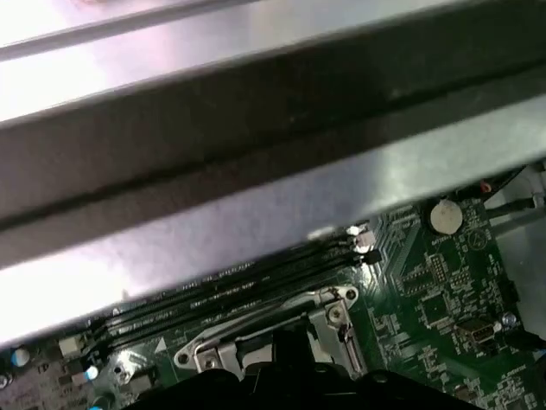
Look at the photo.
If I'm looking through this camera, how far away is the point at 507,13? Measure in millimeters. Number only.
37

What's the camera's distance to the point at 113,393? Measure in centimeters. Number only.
17

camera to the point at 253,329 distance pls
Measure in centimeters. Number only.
18

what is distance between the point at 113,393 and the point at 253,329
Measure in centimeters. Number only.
8

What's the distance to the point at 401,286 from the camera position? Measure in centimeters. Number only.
19

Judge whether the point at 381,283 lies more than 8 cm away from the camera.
yes

